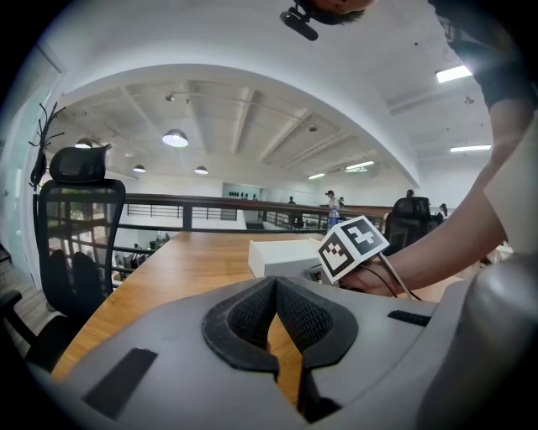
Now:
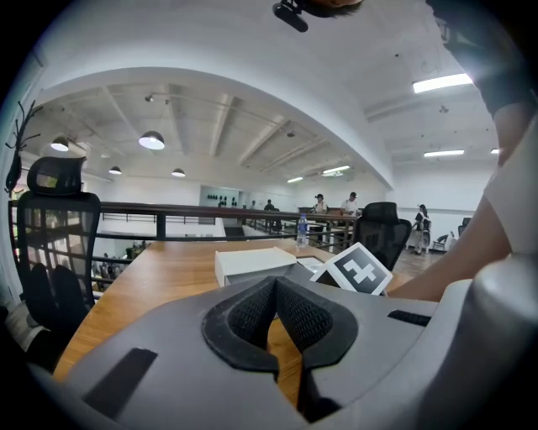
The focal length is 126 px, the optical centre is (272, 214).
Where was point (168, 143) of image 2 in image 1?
[190, 141]
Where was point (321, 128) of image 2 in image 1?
[346, 120]
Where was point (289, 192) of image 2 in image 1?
[311, 189]
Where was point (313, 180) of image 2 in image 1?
[336, 177]
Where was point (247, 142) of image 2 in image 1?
[268, 138]
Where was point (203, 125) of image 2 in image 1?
[224, 123]
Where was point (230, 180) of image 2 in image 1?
[252, 176]
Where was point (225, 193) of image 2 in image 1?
[247, 190]
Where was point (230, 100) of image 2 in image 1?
[250, 96]
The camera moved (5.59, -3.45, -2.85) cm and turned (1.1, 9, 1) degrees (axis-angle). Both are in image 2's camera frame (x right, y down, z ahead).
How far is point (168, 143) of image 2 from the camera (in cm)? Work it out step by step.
In image 1: (190, 141)
Lens distortion: too large to triangulate
Estimated depth: about 379.0 cm
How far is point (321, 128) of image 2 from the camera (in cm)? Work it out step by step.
In image 1: (346, 120)
Lens distortion: too large to triangulate
Estimated depth: about 142.9 cm
